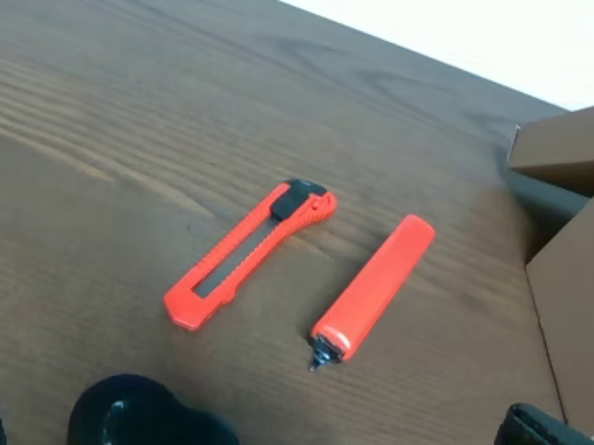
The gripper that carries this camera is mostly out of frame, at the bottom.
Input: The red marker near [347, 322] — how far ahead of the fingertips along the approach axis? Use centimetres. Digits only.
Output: 14.2
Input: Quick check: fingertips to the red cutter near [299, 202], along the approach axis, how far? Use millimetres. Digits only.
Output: 233
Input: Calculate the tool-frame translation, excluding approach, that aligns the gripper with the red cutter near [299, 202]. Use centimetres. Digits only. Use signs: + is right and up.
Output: (3.2, -4.9)
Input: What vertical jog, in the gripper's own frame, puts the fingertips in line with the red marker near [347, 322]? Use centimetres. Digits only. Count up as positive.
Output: -7.5
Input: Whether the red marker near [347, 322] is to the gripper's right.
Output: yes
